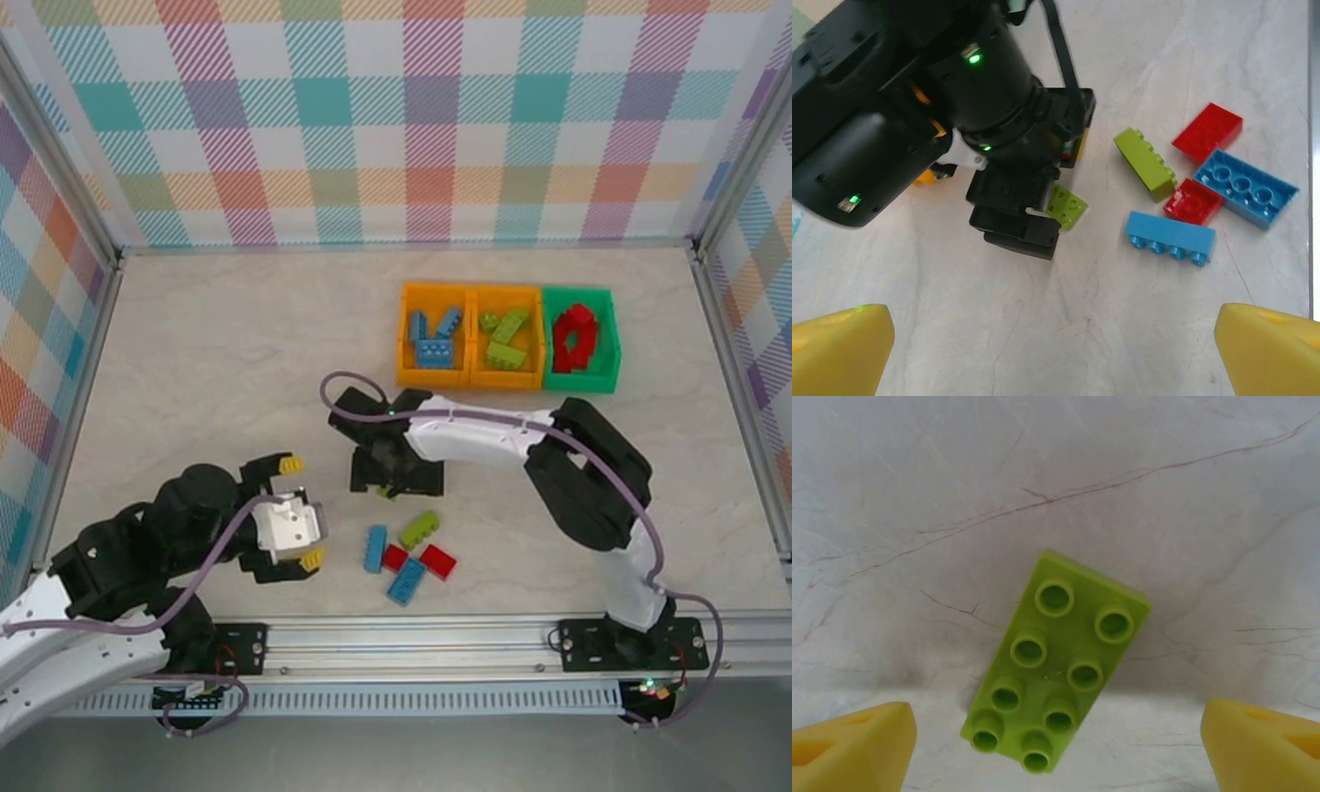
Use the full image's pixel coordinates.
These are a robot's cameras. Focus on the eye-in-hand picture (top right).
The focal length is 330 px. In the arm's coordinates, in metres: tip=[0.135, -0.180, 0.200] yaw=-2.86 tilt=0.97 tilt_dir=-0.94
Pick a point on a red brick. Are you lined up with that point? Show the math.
Red brick: at (1208, 132)
Where the gripper would land, going straight down: (1163, 335)
Gap right in the picture ≈ 0.062 m
Gap up in the picture ≈ 0.152 m
Picture right, in the arm's axes = (cos(yaw), sin(yaw)) = (cos(-2.86), sin(-2.86)) = (-0.961, -0.278)
Picture up, in the arm's axes = (-sin(yaw), cos(yaw)) = (0.278, -0.961)
Move = gap right · picture right + gap up · picture up = 0.062 · (-0.961, -0.278) + 0.152 · (0.278, -0.961) = (-0.017, -0.163) m
Goal = tip + move = (0.135, -0.180) + (-0.017, -0.163) = (0.118, -0.343) m
Distance to move = √((-0.017)² + (-0.163)²) = 0.164 m
Lined up (within 0.02 m)? 0.164 ≥ 0.02, so no
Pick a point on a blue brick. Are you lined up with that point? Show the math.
Blue brick: at (1247, 186)
Where the gripper would land, going straight down: (1163, 335)
Gap right in the picture ≈ 0.078 m
Gap up in the picture ≈ 0.101 m
Picture right, in the arm's axes = (cos(yaw), sin(yaw)) = (cos(-2.86), sin(-2.86)) = (-0.961, -0.278)
Picture up, in the arm's axes = (-sin(yaw), cos(yaw)) = (0.278, -0.961)
Move = gap right · picture right + gap up · picture up = 0.078 · (-0.961, -0.278) + 0.101 · (0.278, -0.961) = (-0.047, -0.119) m
Goal = tip + move = (0.135, -0.180) + (-0.047, -0.119) = (0.088, -0.299) m
Distance to move = √((-0.047)² + (-0.119)²) = 0.128 m
Lined up (within 0.02 m)? 0.128 ≥ 0.02, so no
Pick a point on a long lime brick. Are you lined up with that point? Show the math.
Long lime brick: at (1144, 162)
Where the gripper would land, going straight down: (1163, 335)
Gap right in the picture ≈ 0.009 m, ignoring height (the point only appears left of the landing spot because of the viewpoint)
Gap up in the picture ≈ 0.133 m
Picture right, in the arm's axes = (cos(yaw), sin(yaw)) = (cos(-2.86), sin(-2.86)) = (-0.961, -0.278)
Picture up, in the arm's axes = (-sin(yaw), cos(yaw)) = (0.278, -0.961)
Move = gap right · picture right + gap up · picture up = 0.009 · (-0.961, -0.278) + 0.133 · (0.278, -0.961) = (0.028, -0.130) m
Goal = tip + move = (0.135, -0.180) + (0.028, -0.130) = (0.163, -0.310) m
Distance to move = √(0.028² + (-0.130)²) = 0.133 m
Lined up (within 0.02 m)? 0.133 ≥ 0.02, so no
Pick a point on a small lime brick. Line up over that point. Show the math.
Small lime brick: at (1066, 204)
Where the gripper would land, going straight down: (1163, 335)
Gap right in the picture ≈ -0.072 m
Gap up in the picture ≈ 0.120 m
Picture right, in the arm's axes = (cos(yaw), sin(yaw)) = (cos(-2.86), sin(-2.86)) = (-0.961, -0.278)
Picture up, in the arm's axes = (-sin(yaw), cos(yaw)) = (0.278, -0.961)
Move = gap right · picture right + gap up · picture up = -0.072 · (-0.961, -0.278) + 0.120 · (0.278, -0.961) = (0.103, -0.095) m
Goal = tip + move = (0.135, -0.180) + (0.103, -0.095) = (0.238, -0.275) m
Distance to move = √(0.103² + (-0.095)²) = 0.140 m
Lined up before moving (within 0.02 m)? 0.140 ≥ 0.02, so no
